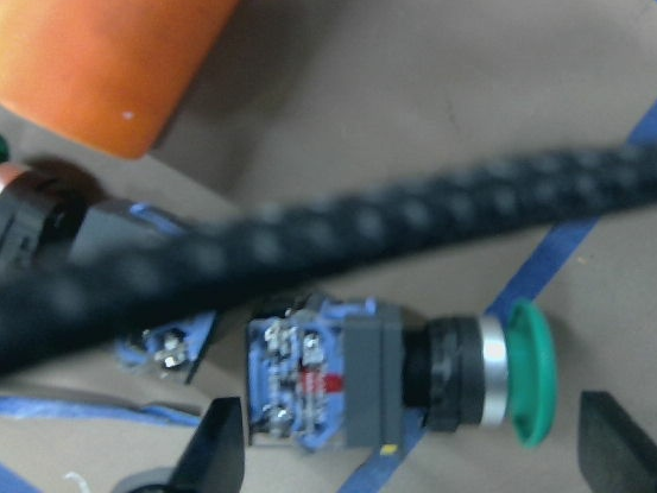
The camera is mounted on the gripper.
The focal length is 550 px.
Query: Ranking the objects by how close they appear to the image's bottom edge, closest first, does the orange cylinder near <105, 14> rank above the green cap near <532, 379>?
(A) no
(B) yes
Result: (A) no
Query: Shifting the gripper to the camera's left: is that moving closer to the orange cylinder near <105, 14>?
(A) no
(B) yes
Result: (B) yes
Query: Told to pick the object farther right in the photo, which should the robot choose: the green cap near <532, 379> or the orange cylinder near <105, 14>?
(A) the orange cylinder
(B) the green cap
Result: (B) the green cap
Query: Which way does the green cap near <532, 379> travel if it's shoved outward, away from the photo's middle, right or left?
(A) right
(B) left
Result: (A) right
